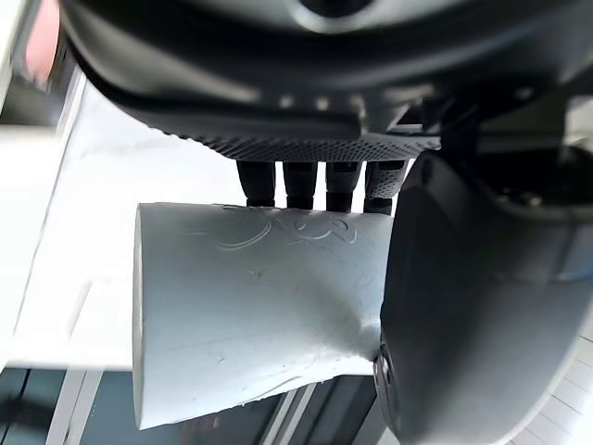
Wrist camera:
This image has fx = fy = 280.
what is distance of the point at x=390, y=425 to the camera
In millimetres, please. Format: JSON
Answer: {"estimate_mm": 79}
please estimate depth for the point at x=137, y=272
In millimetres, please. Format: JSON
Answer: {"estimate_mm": 79}
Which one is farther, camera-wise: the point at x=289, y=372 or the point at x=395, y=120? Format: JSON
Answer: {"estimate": "point at x=289, y=372"}
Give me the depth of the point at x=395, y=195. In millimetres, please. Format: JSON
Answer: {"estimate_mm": 125}
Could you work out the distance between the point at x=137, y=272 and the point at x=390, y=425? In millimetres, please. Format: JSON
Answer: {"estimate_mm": 84}
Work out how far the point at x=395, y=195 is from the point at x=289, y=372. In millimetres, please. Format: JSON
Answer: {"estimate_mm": 86}
